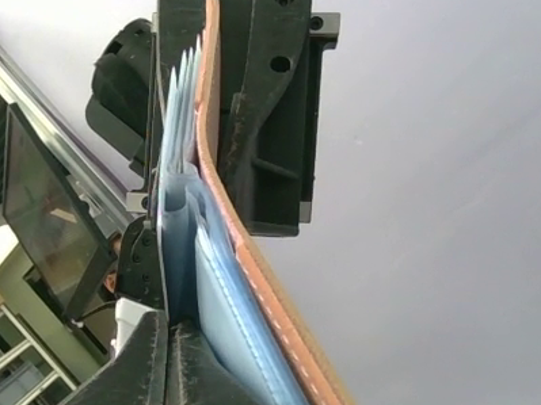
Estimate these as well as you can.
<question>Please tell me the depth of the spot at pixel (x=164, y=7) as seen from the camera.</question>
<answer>Around 22.9 centimetres.</answer>
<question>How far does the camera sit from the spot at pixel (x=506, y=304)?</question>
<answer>About 65.2 centimetres.</answer>
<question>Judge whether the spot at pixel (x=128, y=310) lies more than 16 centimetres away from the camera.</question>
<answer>yes</answer>
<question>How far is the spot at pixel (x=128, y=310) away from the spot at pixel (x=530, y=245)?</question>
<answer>Looks like 44.1 centimetres.</answer>
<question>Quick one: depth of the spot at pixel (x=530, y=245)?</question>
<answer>Somewhere near 62.8 centimetres.</answer>
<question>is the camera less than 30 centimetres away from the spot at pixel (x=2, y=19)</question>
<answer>no</answer>
